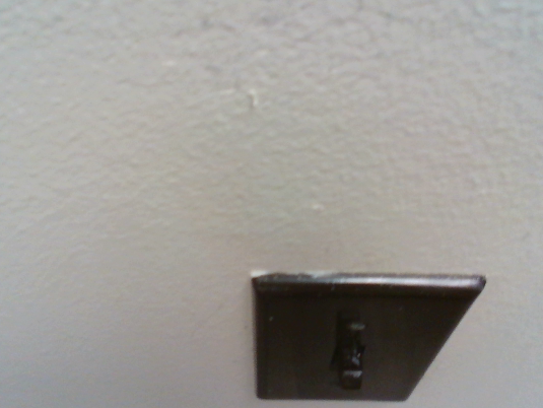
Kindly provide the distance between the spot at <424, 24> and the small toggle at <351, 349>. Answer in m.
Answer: 0.128 metres
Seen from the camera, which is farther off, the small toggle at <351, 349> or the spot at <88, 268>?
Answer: the small toggle at <351, 349>
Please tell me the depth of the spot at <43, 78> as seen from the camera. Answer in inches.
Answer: 4.5 inches
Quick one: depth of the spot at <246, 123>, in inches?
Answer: 4.9 inches
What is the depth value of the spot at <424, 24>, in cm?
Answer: 10.6 centimetres
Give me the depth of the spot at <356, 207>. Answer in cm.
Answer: 14.9 centimetres
